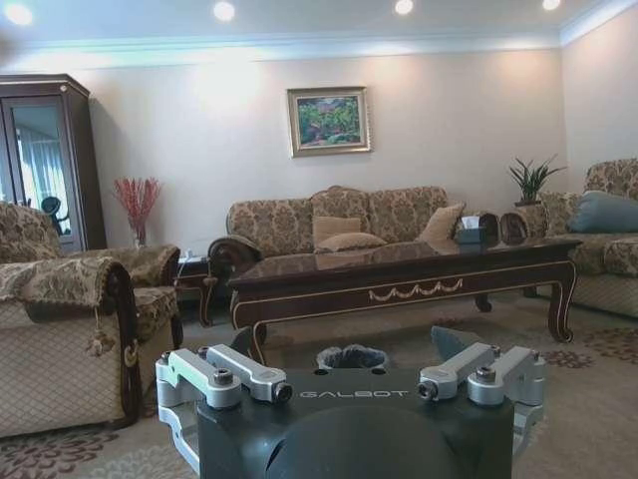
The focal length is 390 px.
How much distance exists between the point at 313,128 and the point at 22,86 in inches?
94.78

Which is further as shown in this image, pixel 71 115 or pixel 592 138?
pixel 592 138

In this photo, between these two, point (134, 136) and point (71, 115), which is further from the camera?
point (134, 136)

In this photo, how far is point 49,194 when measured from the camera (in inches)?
126.68

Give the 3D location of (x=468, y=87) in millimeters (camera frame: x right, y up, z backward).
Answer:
(1532, 1640, -4067)

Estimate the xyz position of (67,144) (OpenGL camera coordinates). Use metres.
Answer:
(-2.059, 0.816, -3.157)

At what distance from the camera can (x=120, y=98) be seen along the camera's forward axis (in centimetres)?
359.2

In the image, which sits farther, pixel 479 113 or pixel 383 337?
pixel 479 113

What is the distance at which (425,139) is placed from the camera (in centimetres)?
401.5

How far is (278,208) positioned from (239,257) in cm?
80.9

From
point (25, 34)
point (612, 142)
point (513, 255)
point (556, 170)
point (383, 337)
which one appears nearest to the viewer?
point (513, 255)

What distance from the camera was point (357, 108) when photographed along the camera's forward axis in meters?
3.893

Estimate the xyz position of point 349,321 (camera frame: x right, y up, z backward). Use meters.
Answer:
(0.199, -0.538, -2.747)

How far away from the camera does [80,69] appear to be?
353.5cm

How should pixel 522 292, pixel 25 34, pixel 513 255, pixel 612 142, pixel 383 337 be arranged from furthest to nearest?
pixel 612 142, pixel 25 34, pixel 522 292, pixel 383 337, pixel 513 255

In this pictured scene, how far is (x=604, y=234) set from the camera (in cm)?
242.0

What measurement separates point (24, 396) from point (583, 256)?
111.21 inches

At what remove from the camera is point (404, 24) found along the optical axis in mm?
3784

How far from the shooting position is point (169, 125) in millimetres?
3664

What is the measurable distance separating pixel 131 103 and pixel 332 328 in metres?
2.796

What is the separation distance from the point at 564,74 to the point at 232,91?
3.508m

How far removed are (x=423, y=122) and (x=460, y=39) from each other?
96.3cm

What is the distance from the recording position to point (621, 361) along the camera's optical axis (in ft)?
5.451
